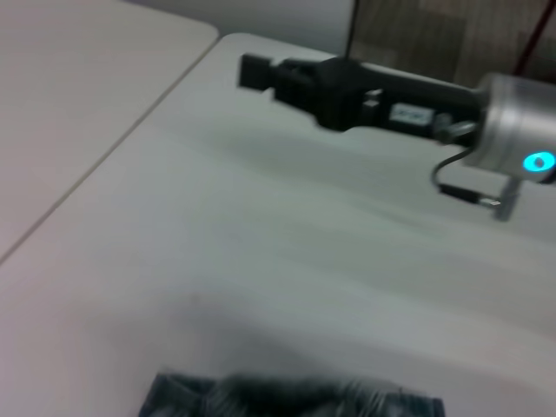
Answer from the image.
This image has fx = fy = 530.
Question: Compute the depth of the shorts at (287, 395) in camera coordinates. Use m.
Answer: approximately 0.339 m

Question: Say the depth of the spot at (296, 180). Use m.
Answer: approximately 0.482 m

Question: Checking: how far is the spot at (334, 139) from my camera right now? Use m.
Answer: approximately 0.526 m

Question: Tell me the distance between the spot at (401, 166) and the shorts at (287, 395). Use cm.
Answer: approximately 25.7 cm

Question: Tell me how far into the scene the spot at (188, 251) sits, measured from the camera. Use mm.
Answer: approximately 416 mm

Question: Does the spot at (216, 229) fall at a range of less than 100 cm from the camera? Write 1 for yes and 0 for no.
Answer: 1

